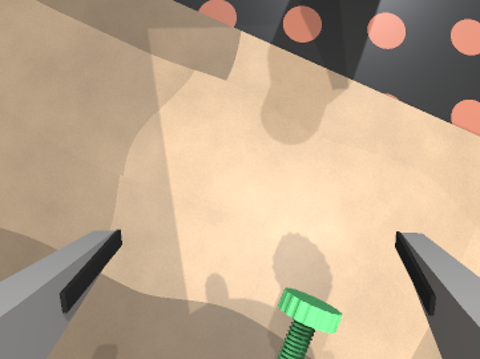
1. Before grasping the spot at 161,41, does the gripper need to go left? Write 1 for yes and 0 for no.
1
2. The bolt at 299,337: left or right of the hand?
I'd say right.
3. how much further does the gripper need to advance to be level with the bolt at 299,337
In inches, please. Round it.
Looks like 1 inch.
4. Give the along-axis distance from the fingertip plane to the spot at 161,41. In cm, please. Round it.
The spot at 161,41: 10 centimetres.
